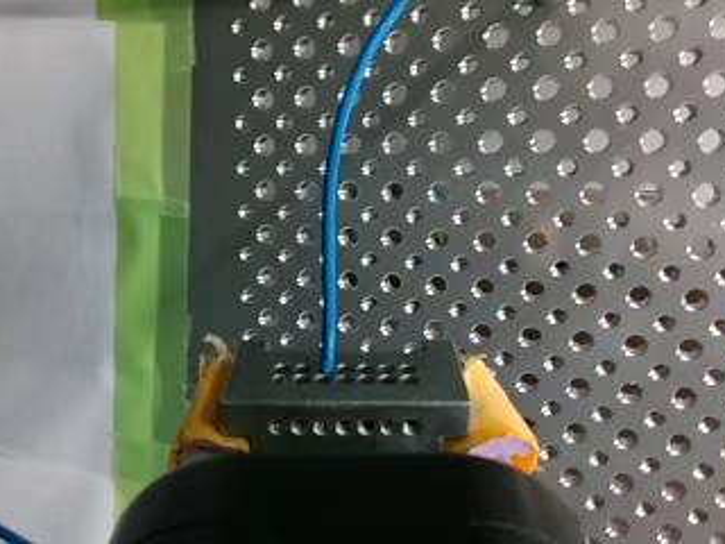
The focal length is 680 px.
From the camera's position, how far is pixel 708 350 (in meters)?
0.274

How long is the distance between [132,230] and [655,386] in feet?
0.812

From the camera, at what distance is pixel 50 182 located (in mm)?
349

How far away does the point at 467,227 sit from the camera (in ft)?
0.952

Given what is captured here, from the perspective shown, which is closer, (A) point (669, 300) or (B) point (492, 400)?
(B) point (492, 400)

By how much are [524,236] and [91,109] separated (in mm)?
214

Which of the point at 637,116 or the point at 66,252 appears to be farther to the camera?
the point at 66,252

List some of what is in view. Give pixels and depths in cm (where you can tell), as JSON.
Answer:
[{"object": "black connector", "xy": [345, 402], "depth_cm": 10.7}, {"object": "blue cable", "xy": [331, 227]}]

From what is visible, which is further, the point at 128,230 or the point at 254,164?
the point at 128,230

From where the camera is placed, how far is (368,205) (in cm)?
30.0

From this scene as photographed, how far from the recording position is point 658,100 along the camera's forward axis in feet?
0.865

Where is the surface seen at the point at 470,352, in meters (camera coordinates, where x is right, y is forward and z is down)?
(0.047, 0.299, 0.035)

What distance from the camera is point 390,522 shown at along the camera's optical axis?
0.241 ft

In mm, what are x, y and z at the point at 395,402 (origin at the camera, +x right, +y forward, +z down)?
(5, 107, 20)

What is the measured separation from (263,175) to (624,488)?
0.208m

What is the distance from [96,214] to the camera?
34.2 centimetres

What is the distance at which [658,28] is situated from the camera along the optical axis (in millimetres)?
260

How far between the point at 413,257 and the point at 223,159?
0.325 ft
